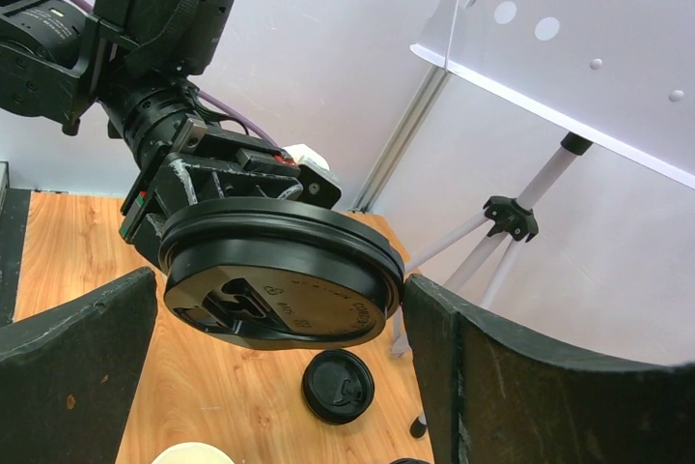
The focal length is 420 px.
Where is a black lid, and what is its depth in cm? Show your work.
Location: (337, 379)
Edge pixels: (312, 361), (363, 412)
Size in the image = √((363 - 312)² + (412 - 361)²) = 72 px
Actual size ≈ 9.0 cm
Distance from the camera = focal length × actual size / size in the image = 420 × 9.0 / 72 = 52.5 cm
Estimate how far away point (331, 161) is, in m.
0.902
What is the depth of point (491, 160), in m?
0.731
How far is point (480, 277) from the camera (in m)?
0.741
